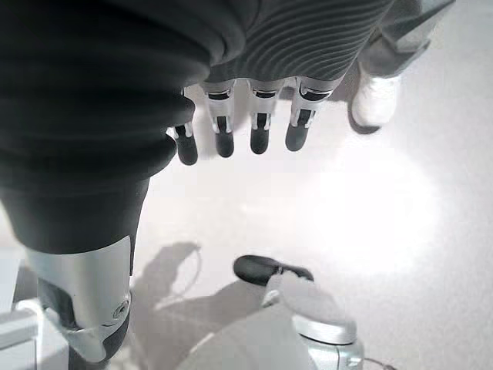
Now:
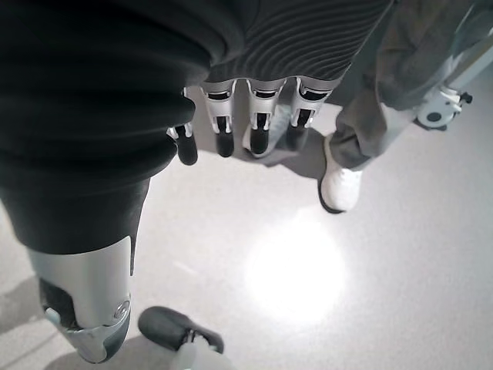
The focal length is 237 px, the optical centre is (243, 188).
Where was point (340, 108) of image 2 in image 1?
hidden
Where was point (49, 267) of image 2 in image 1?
on the gripper
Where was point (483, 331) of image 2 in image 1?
out of view
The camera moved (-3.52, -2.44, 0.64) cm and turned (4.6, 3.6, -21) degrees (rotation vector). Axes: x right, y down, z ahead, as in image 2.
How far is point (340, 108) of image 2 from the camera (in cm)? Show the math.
Same point in image 1: hidden, so can't triangulate
Estimated depth ≈ 81.2 cm
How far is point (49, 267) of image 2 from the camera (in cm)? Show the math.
Same point in image 1: it moves with the camera, so can't triangulate
Estimated depth ≈ 5.5 cm
